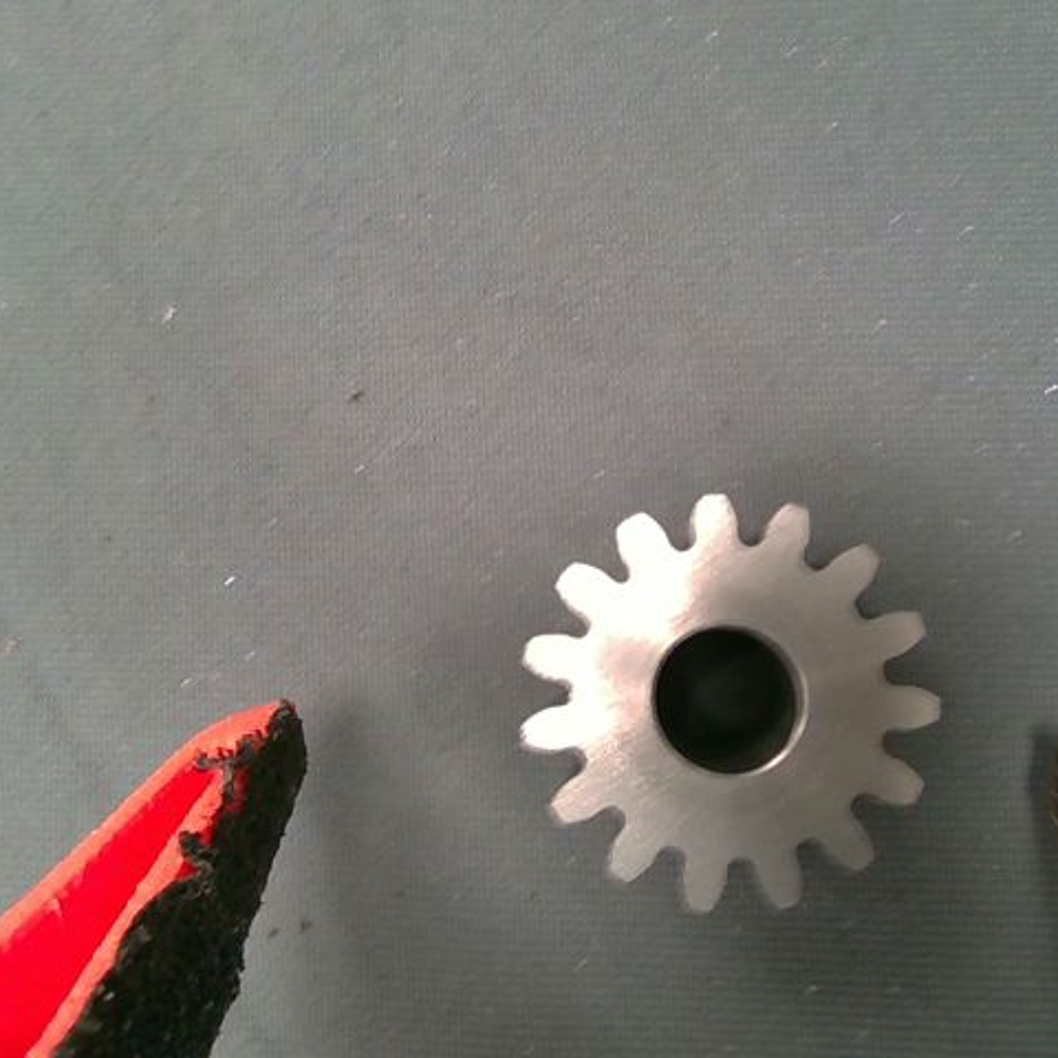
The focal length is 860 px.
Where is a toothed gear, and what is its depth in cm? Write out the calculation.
Position in the image: (759, 589)
Opposite edges: (569, 696), (937, 716)
Apparent size = sqrt((937 - 569)^2 + (716 - 696)^2) = 369 px
Actual size: about 4.5 cm
Depth = focal length * actual size / apparent size = 860 * 4.5 / 369 = 10.5 cm
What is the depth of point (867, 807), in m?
0.104
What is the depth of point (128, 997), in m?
0.063
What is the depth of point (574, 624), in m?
0.108
